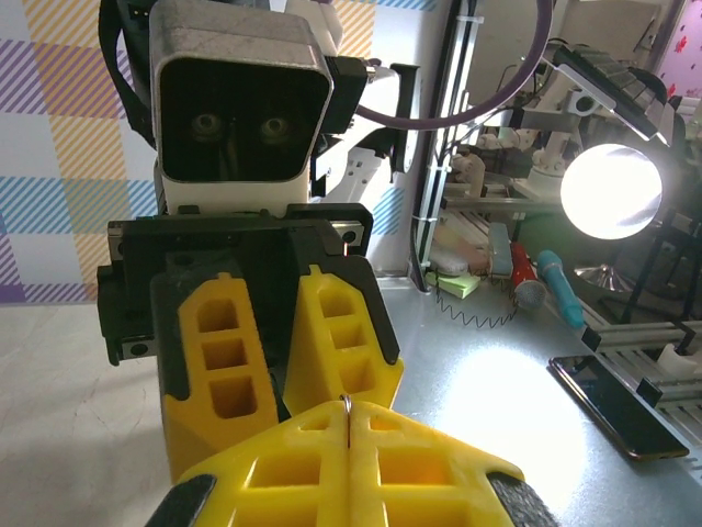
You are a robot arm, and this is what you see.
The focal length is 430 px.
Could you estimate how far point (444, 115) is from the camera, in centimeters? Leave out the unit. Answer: 65.2
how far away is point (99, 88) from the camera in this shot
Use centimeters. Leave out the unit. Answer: 57.1
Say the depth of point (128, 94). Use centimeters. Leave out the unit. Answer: 18.5
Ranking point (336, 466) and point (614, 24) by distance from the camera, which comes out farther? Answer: point (614, 24)
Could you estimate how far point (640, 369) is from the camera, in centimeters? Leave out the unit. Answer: 62.7
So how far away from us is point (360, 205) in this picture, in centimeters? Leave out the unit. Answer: 17.5
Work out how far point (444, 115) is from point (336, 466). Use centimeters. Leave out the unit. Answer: 65.8
